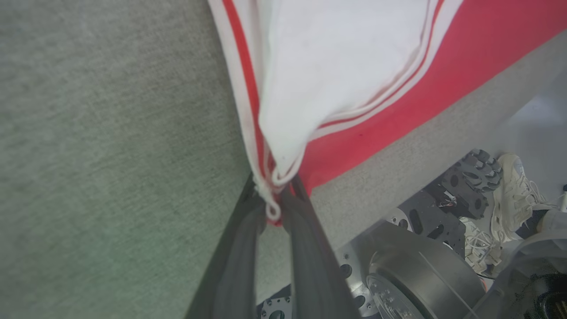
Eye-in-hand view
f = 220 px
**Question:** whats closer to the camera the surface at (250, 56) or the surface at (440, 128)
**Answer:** Going with the surface at (250, 56).

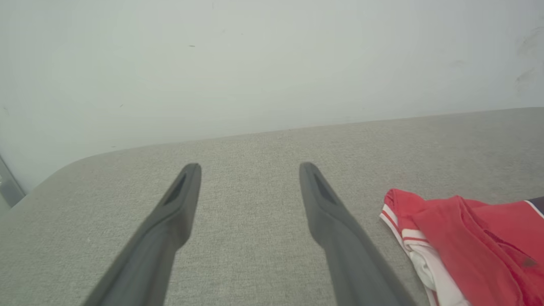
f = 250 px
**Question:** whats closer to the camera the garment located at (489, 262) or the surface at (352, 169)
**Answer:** Going with the garment located at (489, 262).

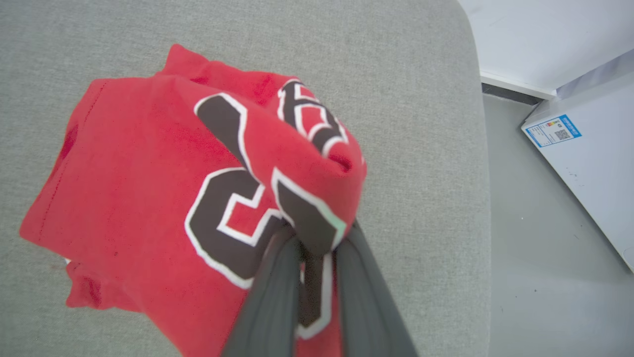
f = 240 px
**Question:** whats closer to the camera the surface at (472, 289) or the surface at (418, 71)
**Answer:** Going with the surface at (472, 289).

